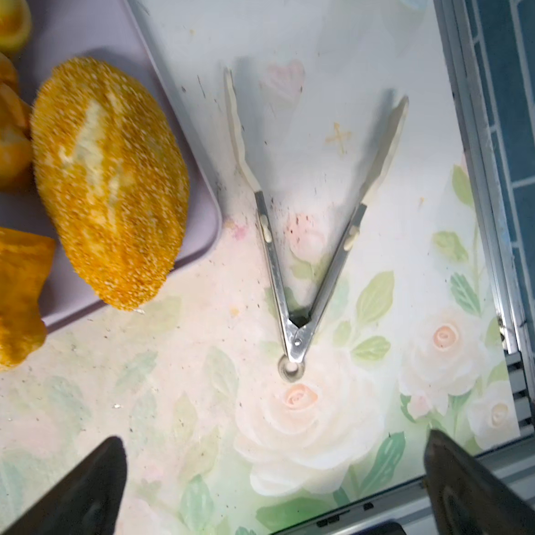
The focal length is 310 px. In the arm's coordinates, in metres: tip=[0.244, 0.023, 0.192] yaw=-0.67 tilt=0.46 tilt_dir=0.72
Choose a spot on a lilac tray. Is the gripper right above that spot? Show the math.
Lilac tray: at (84, 18)
Spot straight below the gripper: (249, 330)
Error right in the picture: about -0.130 m
Error up in the picture: about 0.239 m
Picture right, in the arm's axes = (cos(yaw), sin(yaw)) = (cos(-0.67), sin(-0.67)) = (0.784, -0.621)
Picture up, in the arm's axes = (-sin(yaw), cos(yaw)) = (0.621, 0.784)
Move = error right * picture right + error up * picture up = -0.130 * (0.784, -0.621) + 0.239 * (0.621, 0.784) = (0.046, 0.268) m
Goal = tip + move = (0.244, 0.023) + (0.046, 0.268) = (0.290, 0.291) m
Length of the move = sqrt(0.046^2 + 0.268^2) = 0.272 m
Lined up (within 0.02 m)? 0.272 >= 0.02, so no
